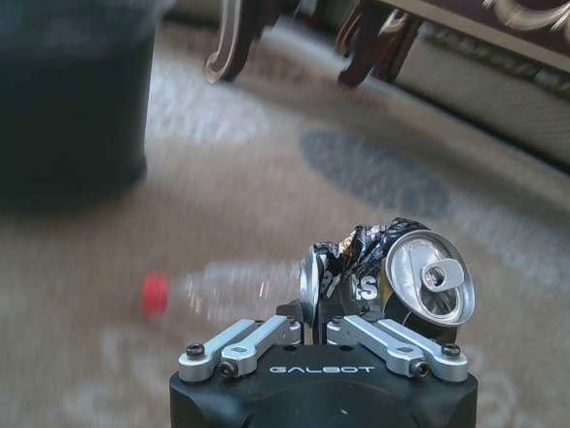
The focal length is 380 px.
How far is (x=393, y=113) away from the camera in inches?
55.30

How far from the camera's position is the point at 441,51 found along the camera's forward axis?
67.18 inches

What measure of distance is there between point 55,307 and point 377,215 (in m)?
0.498

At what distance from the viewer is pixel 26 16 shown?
12.24 inches

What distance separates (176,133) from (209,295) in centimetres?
38.0

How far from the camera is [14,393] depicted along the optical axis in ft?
0.833

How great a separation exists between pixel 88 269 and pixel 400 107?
4.756ft

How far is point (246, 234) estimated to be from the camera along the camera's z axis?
19.29 inches

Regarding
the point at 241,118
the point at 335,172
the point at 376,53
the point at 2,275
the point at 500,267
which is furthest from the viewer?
the point at 376,53

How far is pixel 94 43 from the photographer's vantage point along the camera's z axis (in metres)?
0.345

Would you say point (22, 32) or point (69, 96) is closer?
point (22, 32)

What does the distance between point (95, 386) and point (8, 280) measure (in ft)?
0.428

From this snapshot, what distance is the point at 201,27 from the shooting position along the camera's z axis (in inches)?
59.84

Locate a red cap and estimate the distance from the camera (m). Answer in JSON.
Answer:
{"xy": [155, 294], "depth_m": 0.319}

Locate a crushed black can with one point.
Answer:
[411,274]

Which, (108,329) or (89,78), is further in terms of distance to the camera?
(89,78)

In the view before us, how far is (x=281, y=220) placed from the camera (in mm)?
546

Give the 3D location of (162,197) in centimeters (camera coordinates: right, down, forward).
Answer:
(-15.9, -2.1, 49.9)

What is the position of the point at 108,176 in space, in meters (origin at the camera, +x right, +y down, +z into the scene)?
(-0.199, -0.042, 0.433)
